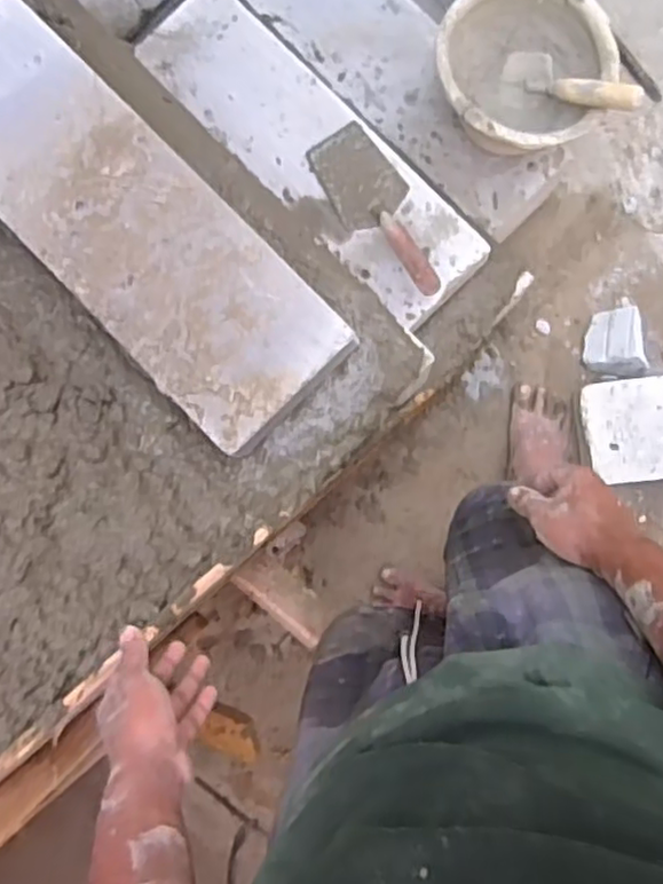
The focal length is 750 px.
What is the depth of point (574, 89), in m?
1.070
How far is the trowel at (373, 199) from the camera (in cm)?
110.1
